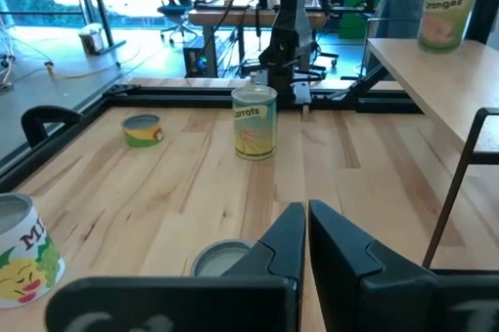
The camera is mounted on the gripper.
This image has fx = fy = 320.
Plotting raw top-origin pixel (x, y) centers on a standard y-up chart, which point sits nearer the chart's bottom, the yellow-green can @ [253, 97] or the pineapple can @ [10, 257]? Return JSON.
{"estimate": "the yellow-green can"}

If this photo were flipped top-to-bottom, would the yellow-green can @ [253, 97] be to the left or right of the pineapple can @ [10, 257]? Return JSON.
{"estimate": "right"}

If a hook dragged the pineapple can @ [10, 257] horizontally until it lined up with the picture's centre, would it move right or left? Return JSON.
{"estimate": "right"}

